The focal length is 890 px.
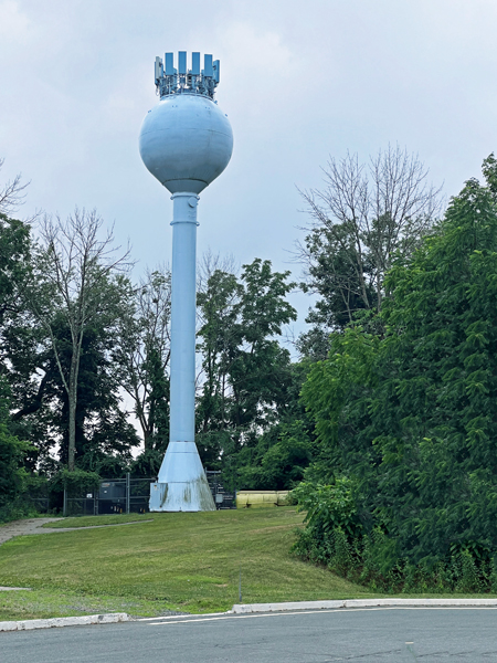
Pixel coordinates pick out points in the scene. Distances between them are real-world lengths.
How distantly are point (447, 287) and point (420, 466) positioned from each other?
15.1 ft

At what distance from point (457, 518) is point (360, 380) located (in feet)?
17.7

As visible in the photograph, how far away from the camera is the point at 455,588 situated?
68.2ft

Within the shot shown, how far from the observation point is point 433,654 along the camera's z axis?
877 centimetres

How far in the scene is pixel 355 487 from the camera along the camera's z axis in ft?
79.3

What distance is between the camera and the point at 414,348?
23.2m

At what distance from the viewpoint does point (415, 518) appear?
22.1 m

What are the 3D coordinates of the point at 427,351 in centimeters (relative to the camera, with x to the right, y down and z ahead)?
(465, 53, 2294)

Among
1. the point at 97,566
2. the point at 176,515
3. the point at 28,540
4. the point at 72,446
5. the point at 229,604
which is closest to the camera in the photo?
the point at 229,604

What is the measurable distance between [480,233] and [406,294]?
257 centimetres

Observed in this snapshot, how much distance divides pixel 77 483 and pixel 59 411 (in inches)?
396

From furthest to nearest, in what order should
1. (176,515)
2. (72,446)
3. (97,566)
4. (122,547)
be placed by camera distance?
(72,446) → (176,515) → (122,547) → (97,566)

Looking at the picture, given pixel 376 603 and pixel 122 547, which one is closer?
pixel 376 603

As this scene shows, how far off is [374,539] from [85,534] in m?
14.6

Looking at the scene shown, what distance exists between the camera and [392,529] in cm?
2312

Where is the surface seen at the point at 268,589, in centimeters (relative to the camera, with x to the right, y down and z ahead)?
(42, 536, 1842)

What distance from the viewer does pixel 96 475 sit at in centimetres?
5078

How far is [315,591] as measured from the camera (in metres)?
18.8

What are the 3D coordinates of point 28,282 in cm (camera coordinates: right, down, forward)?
(-1369, -305, 5503)

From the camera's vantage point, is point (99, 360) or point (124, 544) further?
point (99, 360)

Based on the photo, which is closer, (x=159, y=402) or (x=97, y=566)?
(x=97, y=566)

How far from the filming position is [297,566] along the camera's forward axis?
22391mm

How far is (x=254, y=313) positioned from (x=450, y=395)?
133ft
